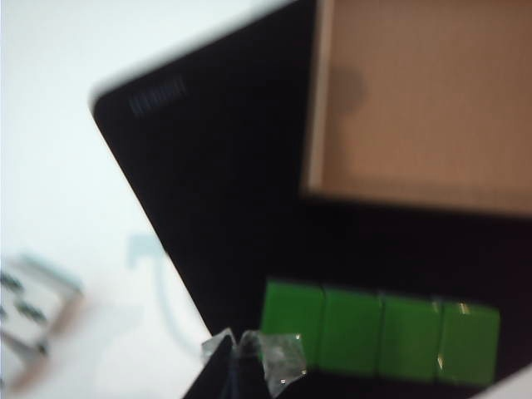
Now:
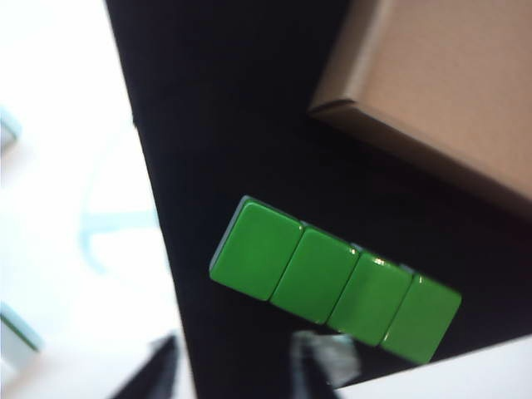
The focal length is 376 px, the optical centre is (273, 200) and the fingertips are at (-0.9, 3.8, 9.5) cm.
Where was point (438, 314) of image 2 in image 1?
[481, 336]
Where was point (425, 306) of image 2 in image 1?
[465, 332]
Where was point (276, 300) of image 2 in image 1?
[324, 364]
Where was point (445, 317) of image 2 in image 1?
[491, 337]
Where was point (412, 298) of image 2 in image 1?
[450, 329]
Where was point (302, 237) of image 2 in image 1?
[326, 306]
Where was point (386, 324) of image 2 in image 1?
[433, 358]
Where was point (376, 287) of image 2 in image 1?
[411, 328]
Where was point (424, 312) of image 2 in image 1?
[466, 337]
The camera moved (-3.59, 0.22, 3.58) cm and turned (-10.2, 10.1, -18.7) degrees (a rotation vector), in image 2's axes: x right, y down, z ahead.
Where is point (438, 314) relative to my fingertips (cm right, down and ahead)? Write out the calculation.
In image 1: (481, 336)
Lens distortion: small
With the camera's turn undone = (481, 336) rotated by (10.2, -10.1, 18.7) degrees = (357, 301)
Disparity in x = 357 − 438 = -81 px
Pixels from centre = 357 − 273 = 84 px
Depth = (focal length × move right − pixels from centre × move ahead) ÷ disparity = (376 × (-3.59) − 84 × 3.58) ÷ (-81) = (-1349.84 − 300.72) ÷ (-81) = -1650.56 ÷ (-81) = 20.4 cm
Right of the camera = (x − centre x) × depth ÷ focal length = (438 − 273) × 20.4 ÷ 376 = 9.0 cm
Down from the camera = (y − centre y) × depth ÷ focal length = (314 − 200) × 20.4 ÷ 376 = 6.2 cm
From the fingertips = (right, down, depth) − fingertips = (9.0, 6.2, 20.4) − (-0.9, 3.8, 9.5) = (9.9, 2.4, 10.9) cm
If I closed now, would that point be between the fingertips? no
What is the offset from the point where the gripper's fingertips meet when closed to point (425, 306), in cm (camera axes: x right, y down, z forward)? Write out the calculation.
In image 1: (465, 332)
Lens distortion: small
With the camera's turn undone = (465, 332) rotated by (10.2, -10.1, 18.7) degrees = (346, 294)
Disparity in x = 346 − 425 = -79 px
Pixels from centre = 346 − 273 = 73 px
Depth = (focal length × move right − pixels from centre × move ahead) ÷ disparity = (376 × (-3.59) − 73 × 3.58) ÷ (-79) = (-1349.84 − 261.34) ÷ (-79) = -1611.18 ÷ (-79) = 20.4 cm
Right of the camera = (x − centre x) × depth ÷ focal length = (425 − 273) × 20.4 ÷ 376 = 8.2 cm
Down from the camera = (y − centre y) × depth ÷ focal length = (306 − 200) × 20.4 ÷ 376 = 5.8 cm
From the fingertips = (right, down, depth) − fingertips = (8.2, 5.8, 20.4) − (-0.9, 3.8, 9.5) = (9.1, 2.0, 10.9) cm
If I closed now, would that point be between the fingertips? no
